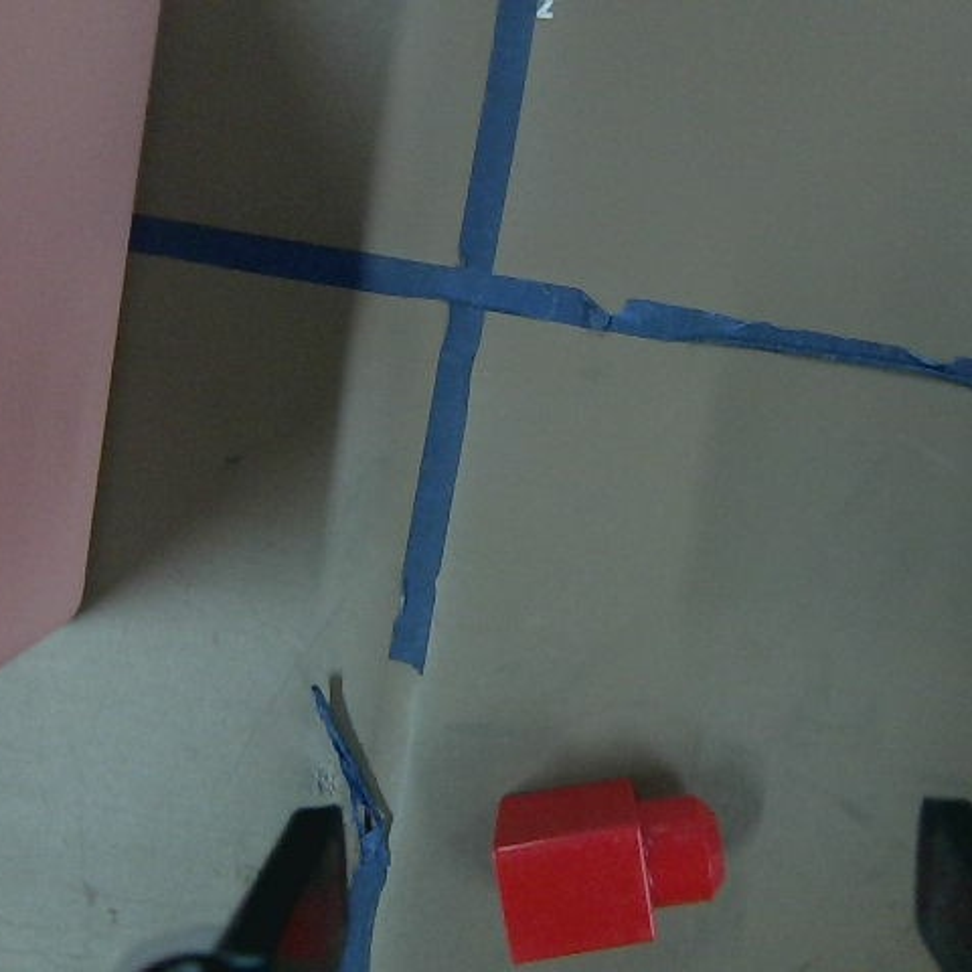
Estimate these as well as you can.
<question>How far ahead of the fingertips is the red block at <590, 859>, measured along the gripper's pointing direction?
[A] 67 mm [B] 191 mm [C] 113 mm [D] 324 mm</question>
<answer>A</answer>
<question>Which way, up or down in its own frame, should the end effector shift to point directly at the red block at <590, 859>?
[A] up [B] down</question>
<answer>B</answer>
